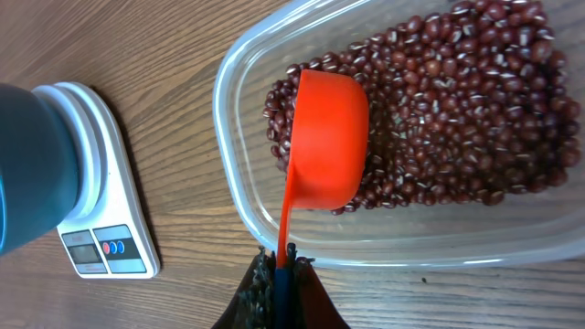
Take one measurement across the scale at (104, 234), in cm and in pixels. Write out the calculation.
Actual span ~ 21.5 cm
Opposite edges: (59, 83), (118, 278)
Span in pixels = sqrt((118 - 59)**2 + (278 - 83)**2) = 204 px
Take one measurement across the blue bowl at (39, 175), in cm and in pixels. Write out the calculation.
Actual span ~ 12.3 cm
Opposite edges: (39, 100), (39, 236)
Span in pixels = 236 - 100 = 136 px
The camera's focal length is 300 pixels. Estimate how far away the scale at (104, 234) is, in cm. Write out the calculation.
Distance = focal length * actual span / span in pixels = 300 * 21.5 / 204 = 31.6 cm
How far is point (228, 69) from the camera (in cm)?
14.3
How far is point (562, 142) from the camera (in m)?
0.12
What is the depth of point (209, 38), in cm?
23.8
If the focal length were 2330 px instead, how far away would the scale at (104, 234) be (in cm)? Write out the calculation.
Distance = focal length * actual span / span in pixels = 2330 * 21.5 / 204 = 245.6 cm
